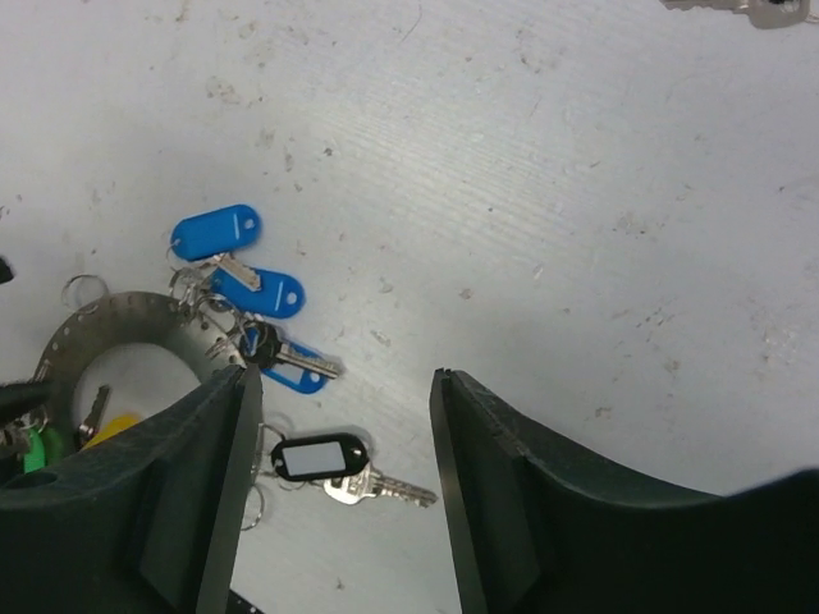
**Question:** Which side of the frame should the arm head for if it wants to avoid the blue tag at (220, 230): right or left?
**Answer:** right

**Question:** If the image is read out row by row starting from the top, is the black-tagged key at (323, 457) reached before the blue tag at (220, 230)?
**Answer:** no

